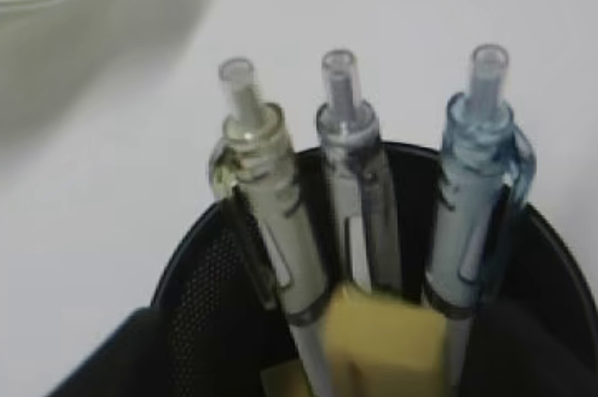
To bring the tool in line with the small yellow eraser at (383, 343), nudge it right.
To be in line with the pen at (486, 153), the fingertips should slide 2.3cm to the right.
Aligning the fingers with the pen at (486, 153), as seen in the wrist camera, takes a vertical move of 3.2cm up.
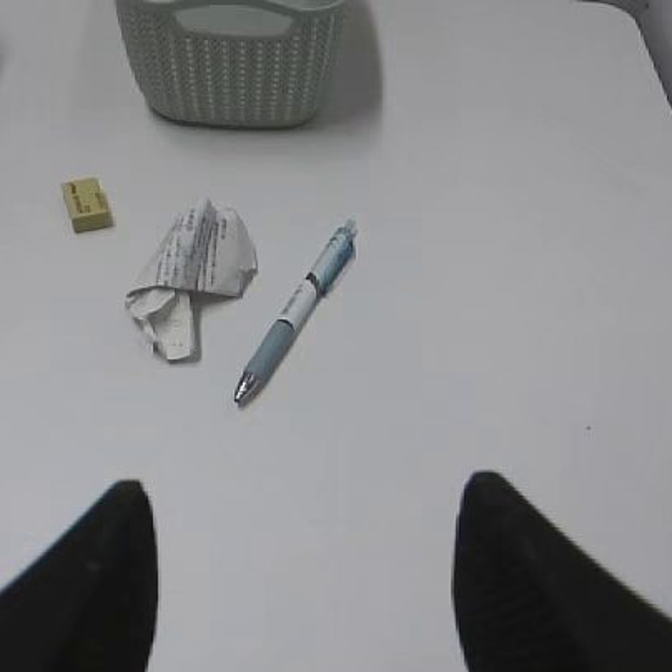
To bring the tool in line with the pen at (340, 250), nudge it right.
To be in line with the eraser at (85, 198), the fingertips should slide 12.3cm to the left.
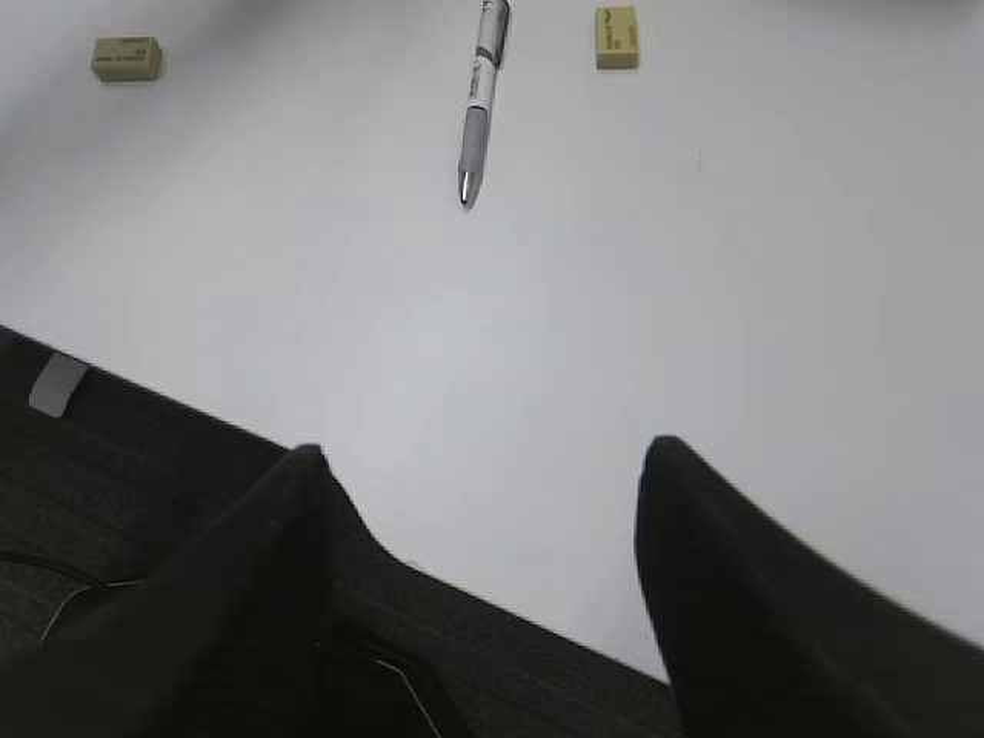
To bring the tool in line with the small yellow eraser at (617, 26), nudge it right.
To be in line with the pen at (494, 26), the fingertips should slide 1.0cm to the right.
